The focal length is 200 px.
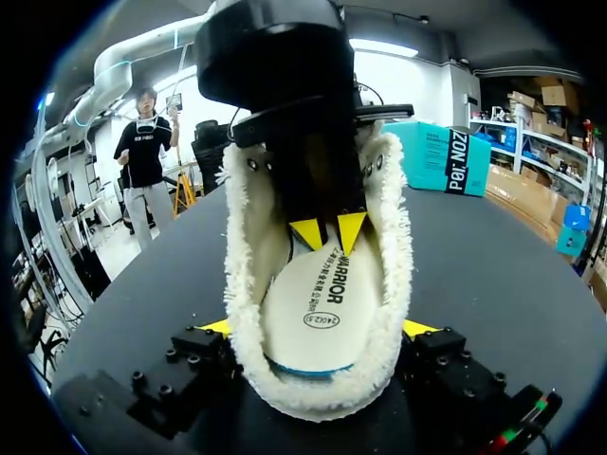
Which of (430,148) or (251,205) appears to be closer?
(251,205)

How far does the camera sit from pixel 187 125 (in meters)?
2.590

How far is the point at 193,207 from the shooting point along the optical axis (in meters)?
0.331

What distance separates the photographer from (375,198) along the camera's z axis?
4.62 inches

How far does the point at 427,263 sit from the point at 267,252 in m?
0.144

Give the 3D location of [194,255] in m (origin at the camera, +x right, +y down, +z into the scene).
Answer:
(-0.132, 0.015, 0.188)

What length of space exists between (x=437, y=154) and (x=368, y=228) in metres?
0.333

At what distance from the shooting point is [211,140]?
1.639m

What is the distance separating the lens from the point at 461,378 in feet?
0.131

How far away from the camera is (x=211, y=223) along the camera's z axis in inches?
10.14

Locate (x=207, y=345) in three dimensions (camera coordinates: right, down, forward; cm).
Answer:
(-4.0, 3.9, 5.9)

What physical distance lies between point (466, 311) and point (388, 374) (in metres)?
0.110

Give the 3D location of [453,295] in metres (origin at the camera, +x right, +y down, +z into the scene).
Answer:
(0.112, 0.044, 0.129)

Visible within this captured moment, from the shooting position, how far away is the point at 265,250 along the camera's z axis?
11.6cm

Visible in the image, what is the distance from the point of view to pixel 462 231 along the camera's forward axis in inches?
8.61

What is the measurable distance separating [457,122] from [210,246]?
160.35 inches

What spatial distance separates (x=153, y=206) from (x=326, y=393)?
82.00 inches

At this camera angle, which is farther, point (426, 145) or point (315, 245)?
point (426, 145)

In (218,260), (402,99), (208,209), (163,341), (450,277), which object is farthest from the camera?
(402,99)

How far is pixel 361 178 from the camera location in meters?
0.127

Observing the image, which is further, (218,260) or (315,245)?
(218,260)

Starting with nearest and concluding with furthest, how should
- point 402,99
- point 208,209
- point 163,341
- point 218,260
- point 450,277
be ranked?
point 163,341
point 450,277
point 218,260
point 208,209
point 402,99

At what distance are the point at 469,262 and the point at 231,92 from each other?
0.237 m
